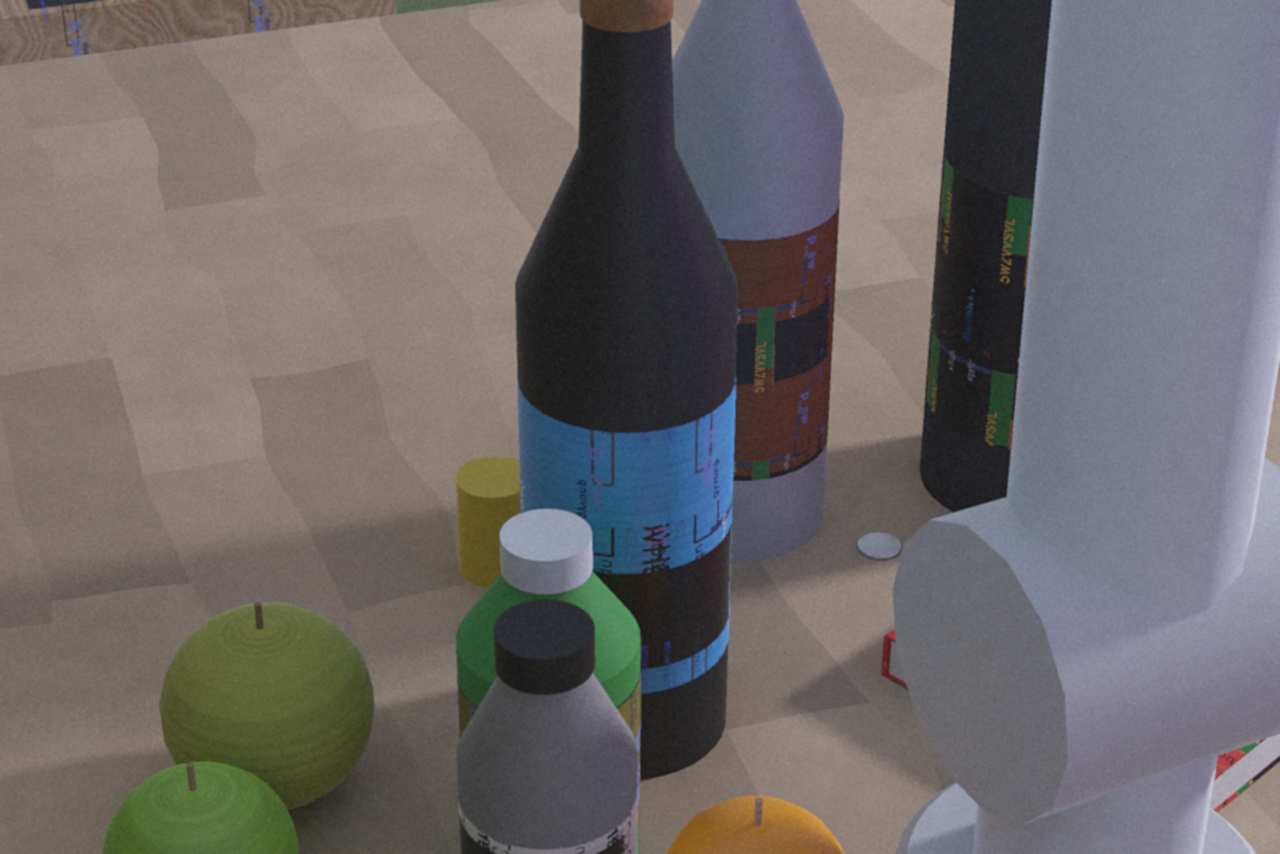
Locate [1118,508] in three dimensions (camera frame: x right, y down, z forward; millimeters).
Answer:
(135, 23, 693)

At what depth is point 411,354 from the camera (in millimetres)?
1167

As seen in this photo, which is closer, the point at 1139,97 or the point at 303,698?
the point at 1139,97

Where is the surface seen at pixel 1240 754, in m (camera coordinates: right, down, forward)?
(0.216, 0.118, 0.885)

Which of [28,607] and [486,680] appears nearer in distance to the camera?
[486,680]

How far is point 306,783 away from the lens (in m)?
0.86

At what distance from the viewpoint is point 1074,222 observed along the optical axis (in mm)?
662

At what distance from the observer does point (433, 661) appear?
0.96 m

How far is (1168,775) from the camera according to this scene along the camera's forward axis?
74.5 centimetres

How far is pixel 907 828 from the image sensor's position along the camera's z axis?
832mm

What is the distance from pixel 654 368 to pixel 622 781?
0.15 m

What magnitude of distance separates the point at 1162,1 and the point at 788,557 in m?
0.44

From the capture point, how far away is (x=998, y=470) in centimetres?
102.9

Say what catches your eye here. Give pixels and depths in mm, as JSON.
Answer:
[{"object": "coin", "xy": [879, 546], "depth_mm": 1028}]

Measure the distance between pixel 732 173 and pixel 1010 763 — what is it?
0.946ft

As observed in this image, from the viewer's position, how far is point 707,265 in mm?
815

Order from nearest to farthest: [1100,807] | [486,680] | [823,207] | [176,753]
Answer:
[1100,807] → [486,680] → [176,753] → [823,207]

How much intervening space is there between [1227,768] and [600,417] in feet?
0.86
